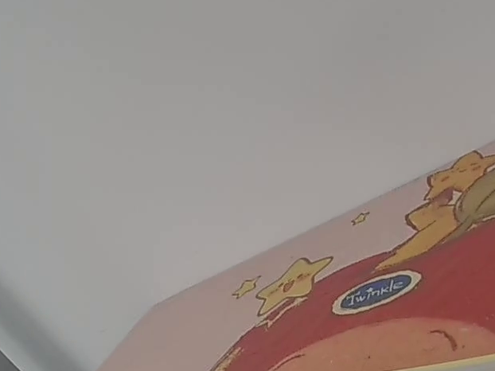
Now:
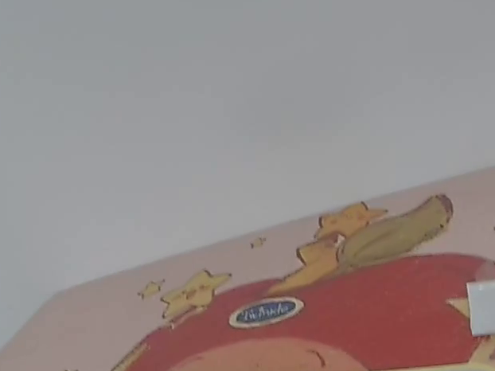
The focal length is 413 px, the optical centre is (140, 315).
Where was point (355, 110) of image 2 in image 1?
[443, 42]
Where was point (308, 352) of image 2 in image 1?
[433, 333]
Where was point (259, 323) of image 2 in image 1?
[368, 306]
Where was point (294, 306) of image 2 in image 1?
[410, 279]
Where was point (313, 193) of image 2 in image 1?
[415, 150]
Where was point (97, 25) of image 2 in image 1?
[144, 13]
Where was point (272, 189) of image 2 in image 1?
[367, 154]
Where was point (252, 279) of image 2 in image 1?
[357, 257]
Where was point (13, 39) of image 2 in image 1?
[66, 49]
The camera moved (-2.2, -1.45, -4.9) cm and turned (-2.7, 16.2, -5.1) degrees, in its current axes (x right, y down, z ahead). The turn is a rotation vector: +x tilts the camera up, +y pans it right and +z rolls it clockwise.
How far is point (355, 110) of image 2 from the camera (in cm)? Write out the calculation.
Same point in image 1: (443, 42)
Lens distortion: too large to triangulate
Estimated depth ≈ 34.3 cm
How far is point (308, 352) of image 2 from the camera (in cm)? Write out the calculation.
Same point in image 1: (433, 333)
Lens distortion: too large to triangulate
Estimated depth ≈ 26.5 cm
